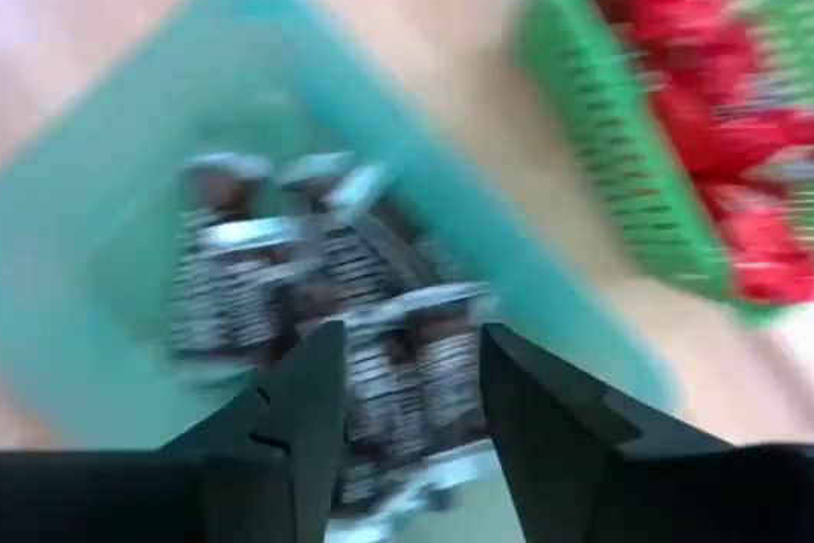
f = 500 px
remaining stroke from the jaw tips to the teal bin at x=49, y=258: 8 cm.
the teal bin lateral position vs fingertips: Left 14 cm.
